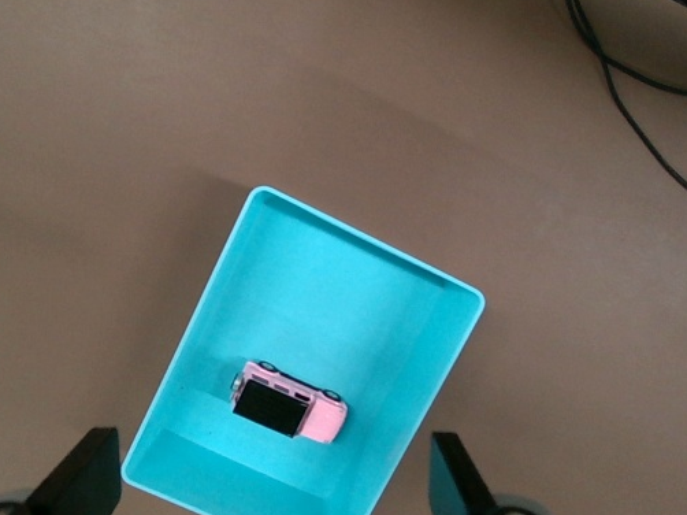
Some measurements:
- How far does the camera sit from point [501, 121] (inches)? Number only.
= 21.3
- 30 in: is the bin at pixel [338, 318] farther than that from the camera?
= no
- distance from the bin at pixel [338, 318] to the pink jeep toy at pixel [292, 408] (inches)? Number only.
= 4.1
- Please tell me whether point [323, 463] or point [144, 467] is farther from the camera.
= point [323, 463]
- Estimate how far from the lens the pink jeep toy at pixel [292, 408] is. (Unit: inches) Number only.
= 21.1
- I'd like the distance from the camera to point [331, 337]. (Unit: inches) Number only.
= 22.3
- What's the camera's distance to point [431, 112] (inches)? Number only.
= 21.0
- Judge whether point [54, 382] lies more than 40 in away from the camera.
= no
